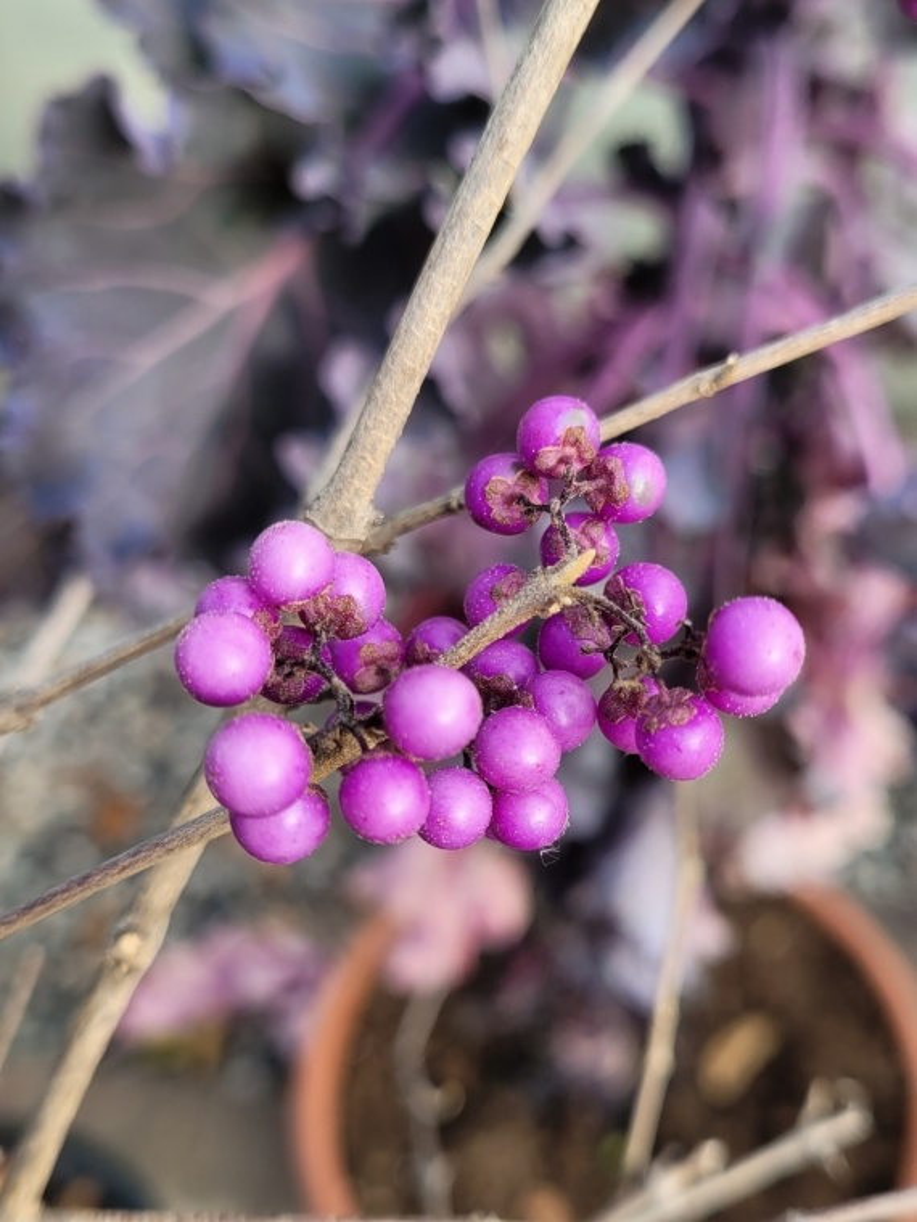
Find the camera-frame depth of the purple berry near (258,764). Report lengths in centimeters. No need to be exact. 6 cm
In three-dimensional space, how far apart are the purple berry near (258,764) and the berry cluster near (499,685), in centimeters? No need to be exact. 1 cm
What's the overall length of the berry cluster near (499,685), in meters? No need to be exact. 0.02 m
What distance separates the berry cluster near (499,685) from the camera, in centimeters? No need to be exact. 6 cm
